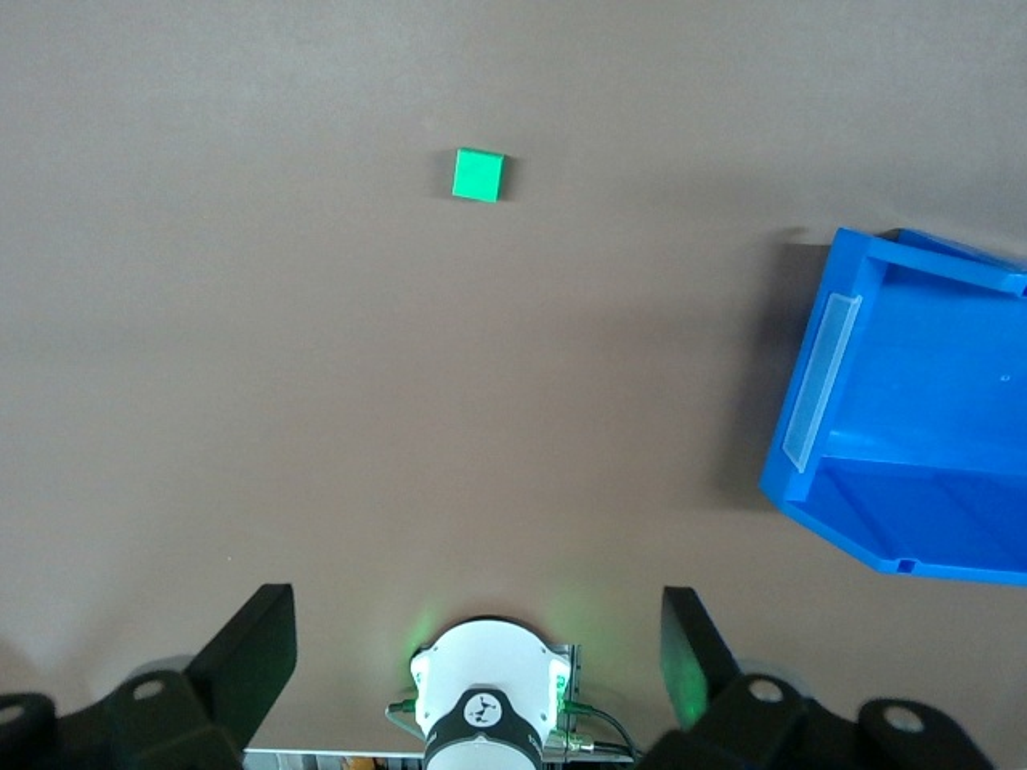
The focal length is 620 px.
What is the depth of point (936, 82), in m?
0.467
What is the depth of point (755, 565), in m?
0.667
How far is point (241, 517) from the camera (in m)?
0.665
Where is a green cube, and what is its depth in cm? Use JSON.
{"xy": [478, 169], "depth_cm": 47.5}
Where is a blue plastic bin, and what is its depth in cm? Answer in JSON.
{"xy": [896, 457], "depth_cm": 60.7}
